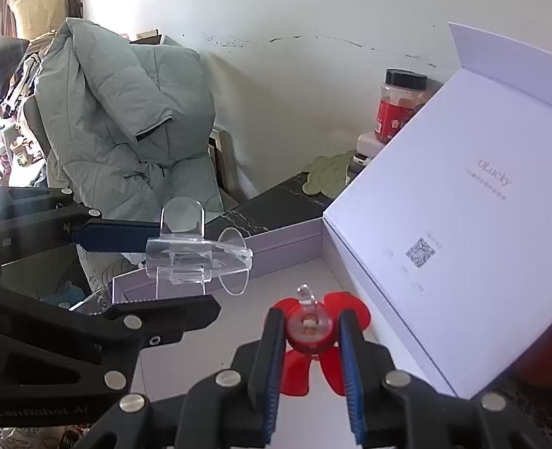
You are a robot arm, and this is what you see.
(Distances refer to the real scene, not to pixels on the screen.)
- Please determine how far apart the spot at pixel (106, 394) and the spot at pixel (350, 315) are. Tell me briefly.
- approx 8.8cm
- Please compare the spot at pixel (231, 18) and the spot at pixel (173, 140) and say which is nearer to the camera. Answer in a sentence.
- I'd say the spot at pixel (231, 18).
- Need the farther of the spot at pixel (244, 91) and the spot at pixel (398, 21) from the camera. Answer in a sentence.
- The spot at pixel (244, 91) lies farther out.
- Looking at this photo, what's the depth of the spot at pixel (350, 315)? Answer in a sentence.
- That's 11.0cm.
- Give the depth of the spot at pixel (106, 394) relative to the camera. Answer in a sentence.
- I'd say 7.5cm.
